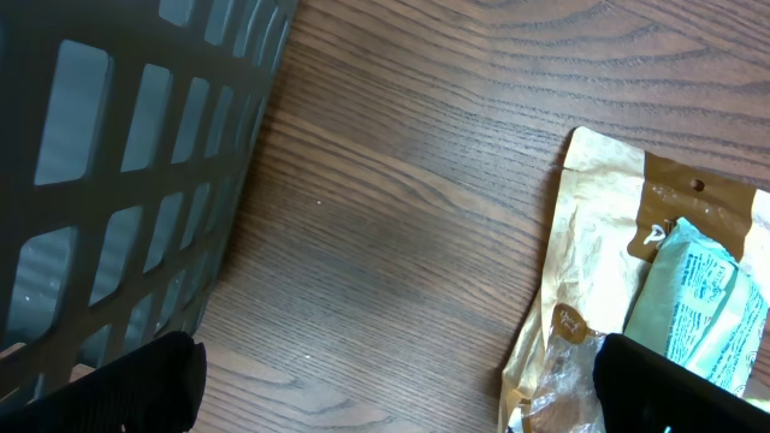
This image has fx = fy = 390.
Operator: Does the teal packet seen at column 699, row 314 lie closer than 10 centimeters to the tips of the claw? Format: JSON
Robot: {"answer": false}
